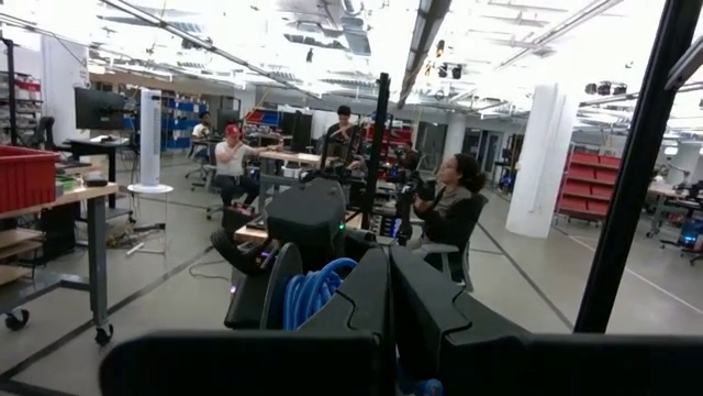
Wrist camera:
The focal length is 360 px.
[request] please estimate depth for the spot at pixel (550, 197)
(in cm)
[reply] 487.3cm
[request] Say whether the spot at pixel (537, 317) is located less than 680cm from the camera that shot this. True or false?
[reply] true
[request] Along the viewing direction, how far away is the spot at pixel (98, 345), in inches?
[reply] 81.9in
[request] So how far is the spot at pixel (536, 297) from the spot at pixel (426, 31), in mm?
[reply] 2636mm
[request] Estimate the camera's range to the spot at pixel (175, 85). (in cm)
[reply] 536.3cm
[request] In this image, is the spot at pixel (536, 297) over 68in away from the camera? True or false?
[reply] true
